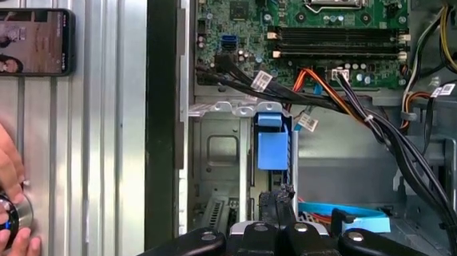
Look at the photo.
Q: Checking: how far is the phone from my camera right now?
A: 36.3 cm
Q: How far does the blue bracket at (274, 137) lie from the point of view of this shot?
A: 22.2 cm
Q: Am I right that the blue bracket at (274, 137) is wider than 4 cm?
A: No
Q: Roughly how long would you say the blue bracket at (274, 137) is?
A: 3.9 cm
